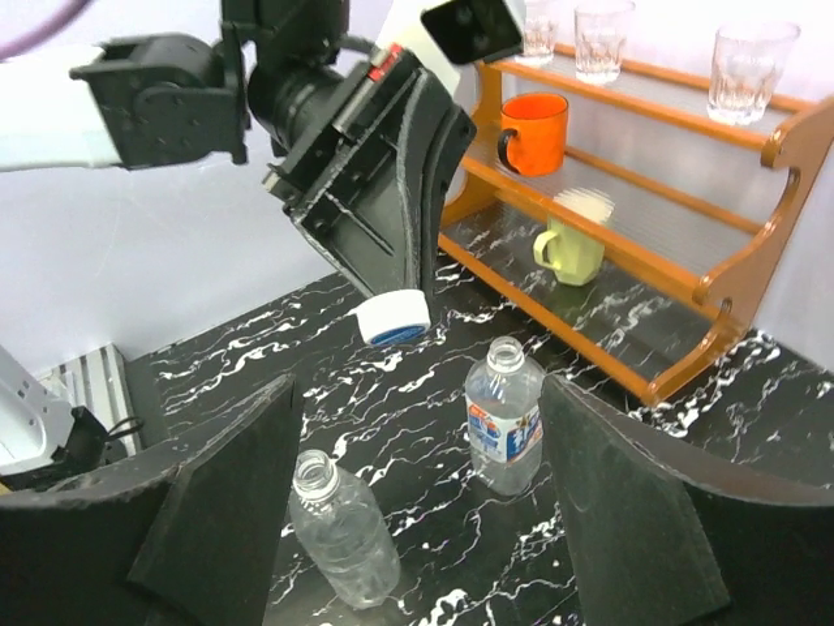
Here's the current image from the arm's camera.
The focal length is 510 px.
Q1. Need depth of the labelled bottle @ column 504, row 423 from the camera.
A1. Maybe 44.2cm.

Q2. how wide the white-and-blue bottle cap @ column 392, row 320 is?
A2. That'd be about 3.0cm.

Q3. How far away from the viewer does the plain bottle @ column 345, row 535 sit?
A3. It's roughly 37.4cm from the lens.

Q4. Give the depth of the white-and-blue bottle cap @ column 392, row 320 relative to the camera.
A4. The depth is 20.9cm.

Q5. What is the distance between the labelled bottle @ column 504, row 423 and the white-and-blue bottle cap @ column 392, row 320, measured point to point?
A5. About 26.3cm, straight-line.

